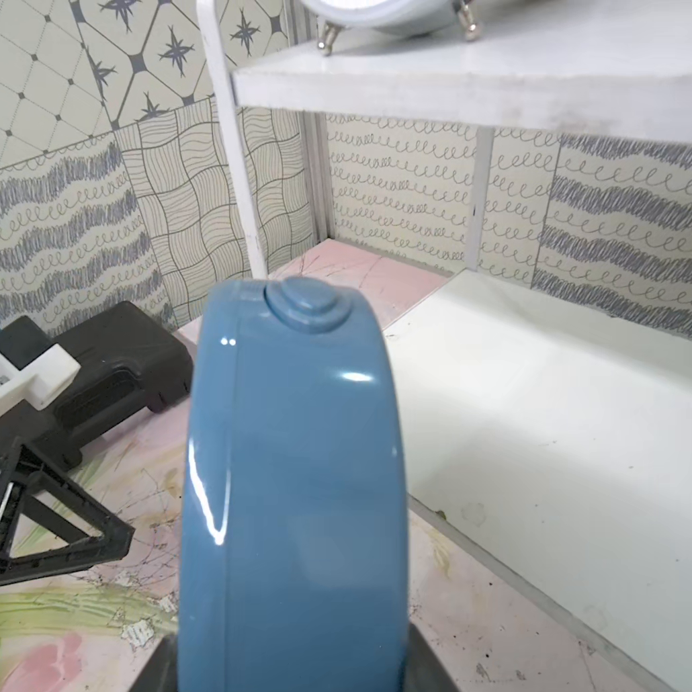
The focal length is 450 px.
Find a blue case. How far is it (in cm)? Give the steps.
Position in the image: (295, 522)
Edge pixels: (182, 536), (407, 536)
Size in pixels = 407 - 182 = 225 px
True size ≈ 3.9 cm
Depth = focal length * true size / size in pixels = 450 * 3.9 / 225 = 7.8 cm
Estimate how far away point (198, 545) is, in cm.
7.5
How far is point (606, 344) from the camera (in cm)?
28.2
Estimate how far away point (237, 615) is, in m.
0.074
